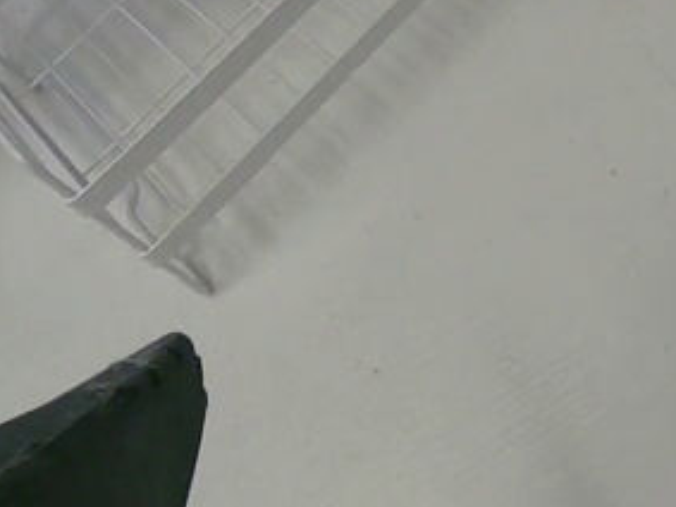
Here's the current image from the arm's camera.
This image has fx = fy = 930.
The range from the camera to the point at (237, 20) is 58 centimetres.
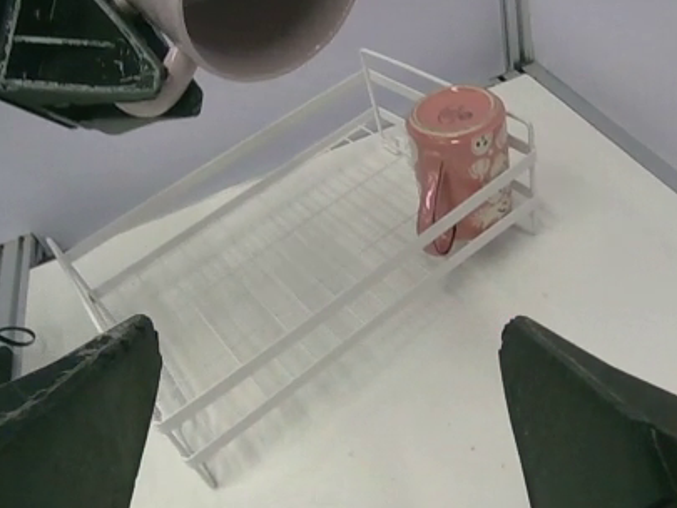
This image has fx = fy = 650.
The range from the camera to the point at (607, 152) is 72 centimetres.
